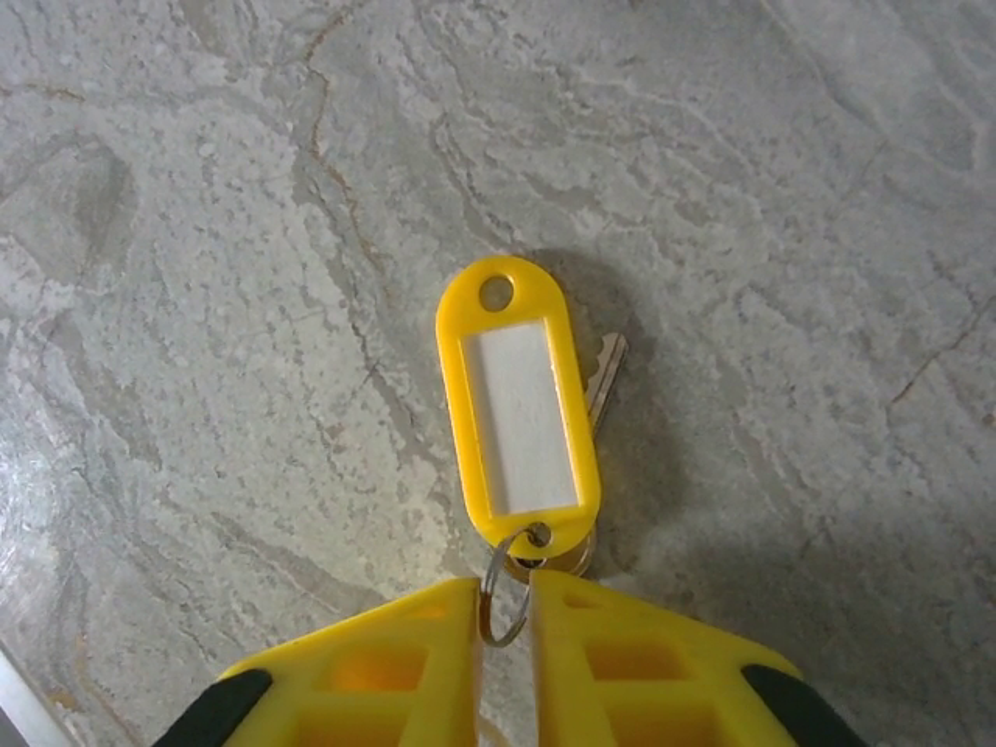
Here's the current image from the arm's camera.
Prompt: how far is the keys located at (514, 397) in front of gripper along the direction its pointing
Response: 0.8 in

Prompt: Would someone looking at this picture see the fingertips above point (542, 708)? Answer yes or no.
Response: yes

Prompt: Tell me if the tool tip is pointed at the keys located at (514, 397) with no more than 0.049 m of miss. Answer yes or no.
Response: yes

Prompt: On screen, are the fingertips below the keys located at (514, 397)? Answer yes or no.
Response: yes

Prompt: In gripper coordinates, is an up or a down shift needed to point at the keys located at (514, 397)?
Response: up

